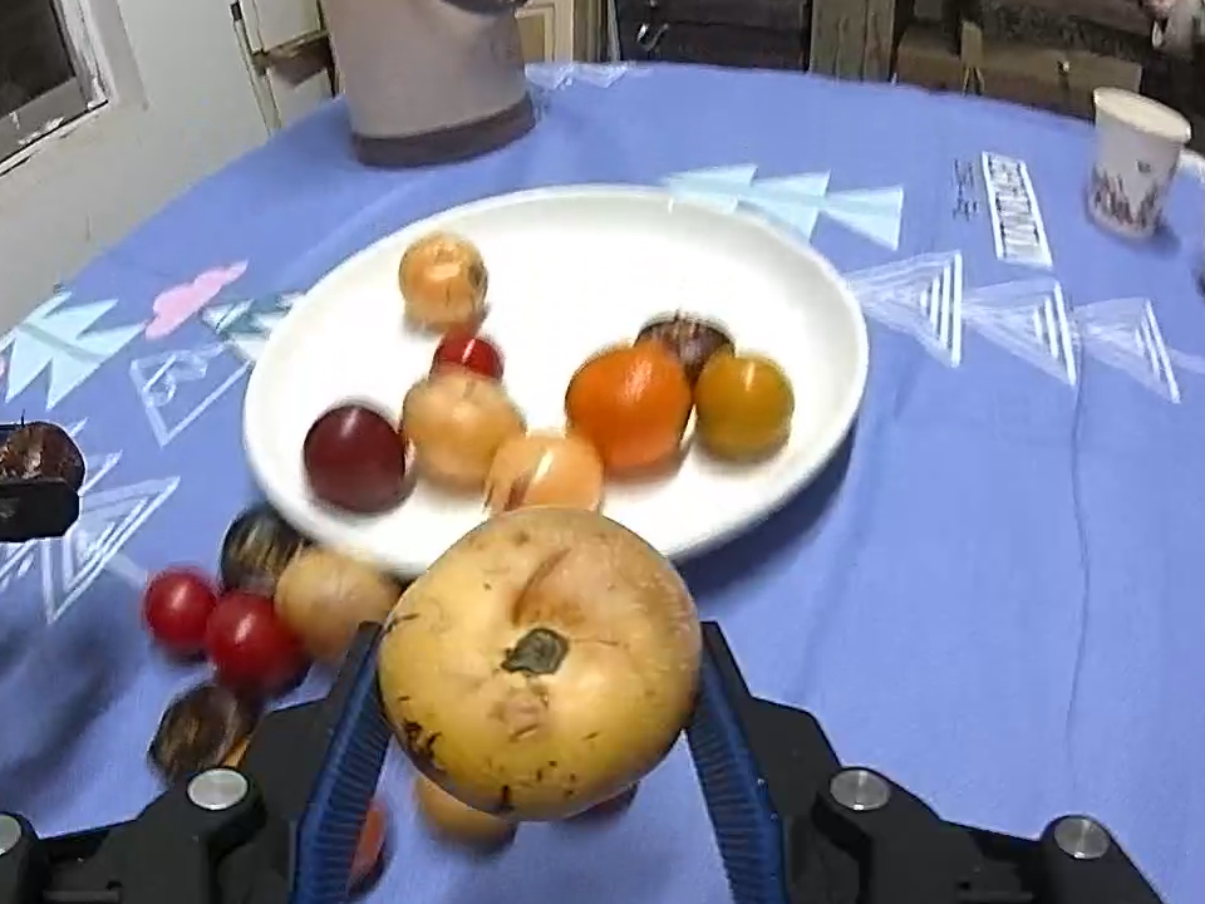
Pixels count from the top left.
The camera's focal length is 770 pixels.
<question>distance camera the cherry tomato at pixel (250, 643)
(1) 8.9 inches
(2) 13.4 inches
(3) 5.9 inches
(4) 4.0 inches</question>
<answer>(1) 8.9 inches</answer>
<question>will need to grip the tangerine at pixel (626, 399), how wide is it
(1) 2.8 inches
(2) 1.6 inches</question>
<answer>(2) 1.6 inches</answer>
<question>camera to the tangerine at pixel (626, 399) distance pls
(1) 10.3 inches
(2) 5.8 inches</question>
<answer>(1) 10.3 inches</answer>
